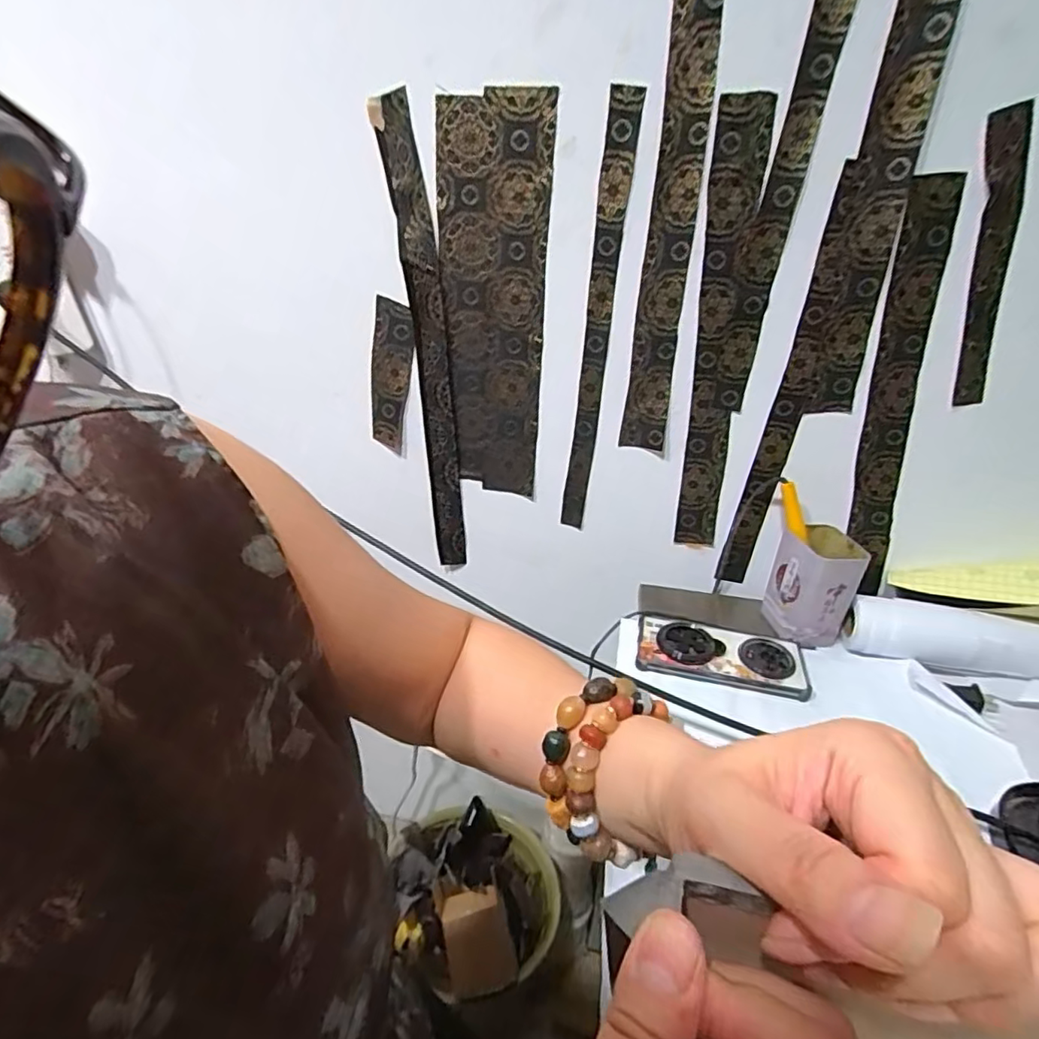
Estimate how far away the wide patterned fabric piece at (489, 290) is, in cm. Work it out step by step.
Edges: (494, 86), (494, 490)
Actual span ~ 43.9 cm
Apparent span = 490 - 86 = 404 px
Focal length ~ 580 px
Distance from the camera = focal length * actual span / apparent span = 580 * 43.9 / 404 = 63.0 cm
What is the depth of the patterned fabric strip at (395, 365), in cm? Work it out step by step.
Edges: (397, 302), (385, 448)
Actual span ~ 17.3 cm
Apparent span = sqrt((397 - 385)**2 + (448 - 302)**2) = 146 px
Distance from the camera = focal length * actual span / apparent span = 580 * 17.3 / 146 = 68.7 cm
